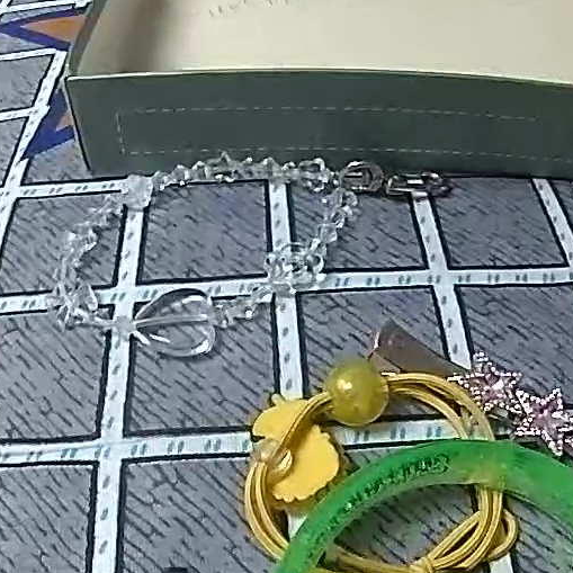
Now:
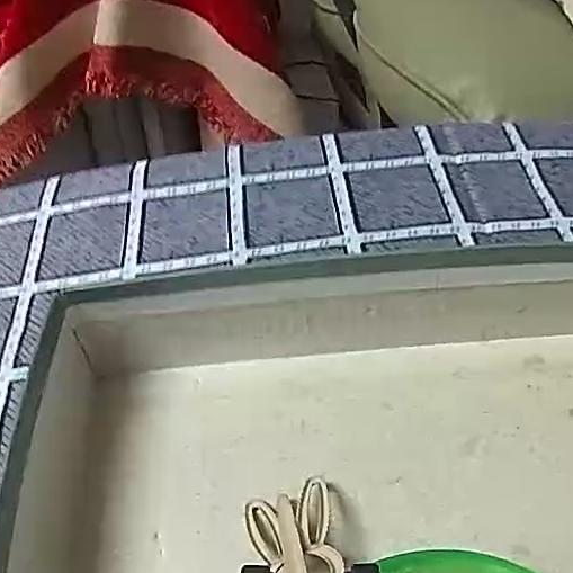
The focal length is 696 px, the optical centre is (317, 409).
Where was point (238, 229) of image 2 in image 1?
out of view
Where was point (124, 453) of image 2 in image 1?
out of view
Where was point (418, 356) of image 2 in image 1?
out of view
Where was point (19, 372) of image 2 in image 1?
out of view
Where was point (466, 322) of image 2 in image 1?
out of view
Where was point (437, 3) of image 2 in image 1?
out of view
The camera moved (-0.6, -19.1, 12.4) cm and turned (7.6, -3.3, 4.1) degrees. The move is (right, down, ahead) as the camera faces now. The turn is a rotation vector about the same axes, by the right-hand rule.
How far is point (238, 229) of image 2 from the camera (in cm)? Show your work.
Same point in image 1: out of view, so can't triangulate
Depth by eye ≈ 25.0 cm
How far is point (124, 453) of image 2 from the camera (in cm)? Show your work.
Same point in image 1: out of view, so can't triangulate
Depth by eye ≈ 18.7 cm
